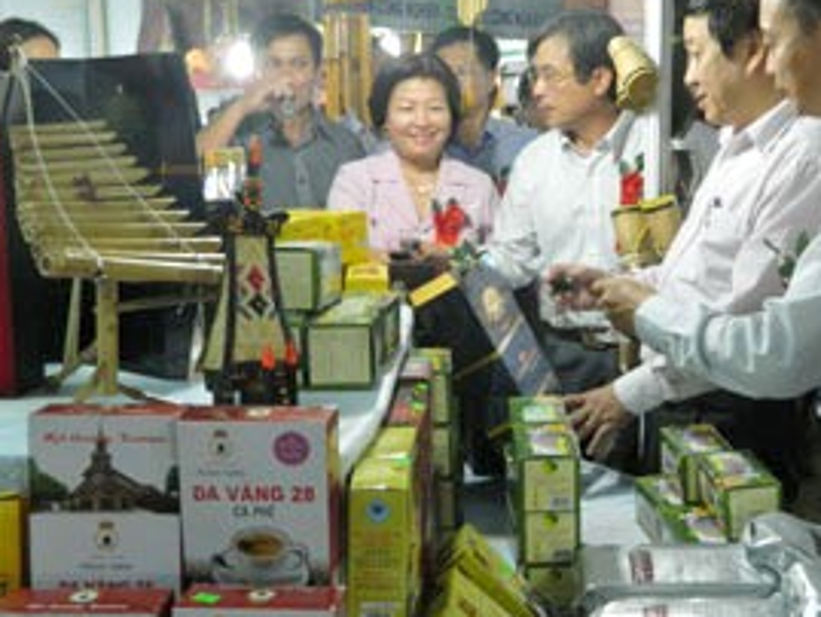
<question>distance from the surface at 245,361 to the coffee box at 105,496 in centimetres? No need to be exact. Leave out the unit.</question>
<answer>21</answer>
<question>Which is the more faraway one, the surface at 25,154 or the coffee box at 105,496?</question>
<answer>surface at 25,154</answer>
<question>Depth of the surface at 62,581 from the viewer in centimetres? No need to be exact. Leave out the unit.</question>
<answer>118</answer>
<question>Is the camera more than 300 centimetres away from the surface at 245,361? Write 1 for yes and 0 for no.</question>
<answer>0</answer>
